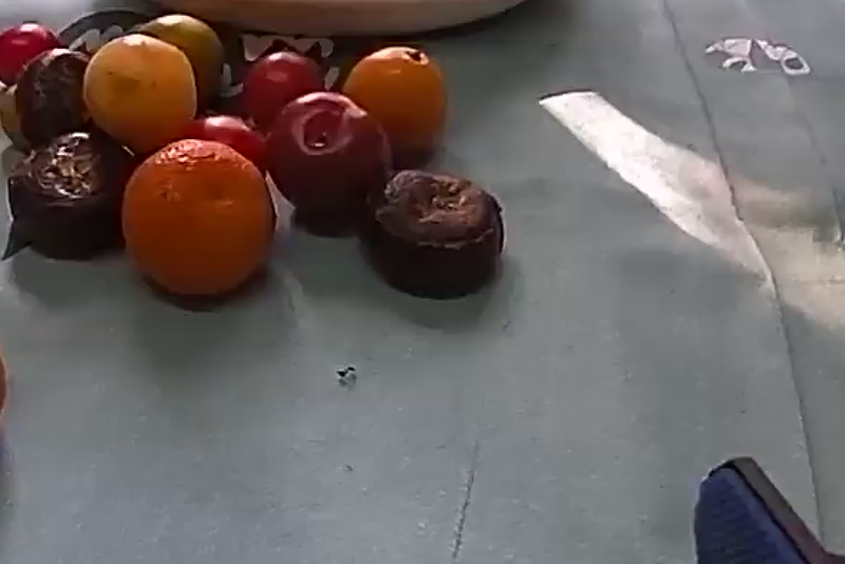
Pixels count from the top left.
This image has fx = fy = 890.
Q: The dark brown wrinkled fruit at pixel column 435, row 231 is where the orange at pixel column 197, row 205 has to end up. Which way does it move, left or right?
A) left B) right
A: B) right
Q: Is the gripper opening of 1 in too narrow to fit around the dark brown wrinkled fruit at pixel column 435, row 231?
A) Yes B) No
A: A) Yes
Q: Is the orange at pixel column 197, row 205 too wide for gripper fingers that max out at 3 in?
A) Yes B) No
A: B) No
